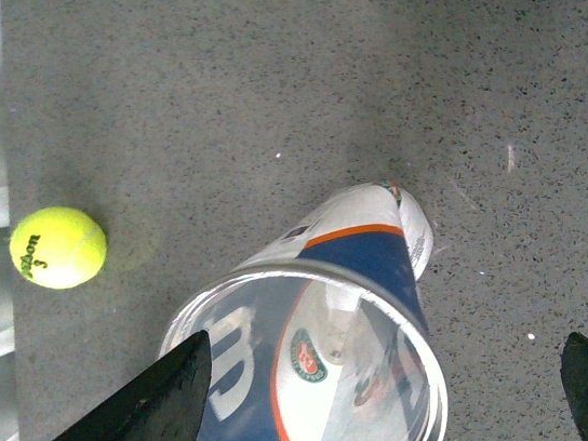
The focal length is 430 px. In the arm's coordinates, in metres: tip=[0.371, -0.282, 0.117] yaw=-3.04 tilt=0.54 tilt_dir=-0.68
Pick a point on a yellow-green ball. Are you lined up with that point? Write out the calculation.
Yellow-green ball: at (57, 248)
Where the gripper would land: (471, 251)
Error right in the image ~ -0.313 m
Error up in the image ~ -0.013 m
Image right, in the arm's axes = (cos(yaw), sin(yaw)) = (cos(-3.04), sin(-3.04)) = (-0.995, -0.101)
Image up, in the arm's axes = (-sin(yaw), cos(yaw)) = (0.101, -0.995)
Move = error right * image right + error up * image up = -0.313 * (-0.995, -0.101) + (-0.013) * (0.101, -0.995) = (0.310, 0.045) m
New position = tip + move = (0.371, -0.282) + (0.310, 0.045) = (0.681, -0.237) m
Distance to move = sqrt(0.310**2 + 0.045**2) = 0.313 m
Lined up (within 0.02 m)? 0.313 >= 0.02, so no
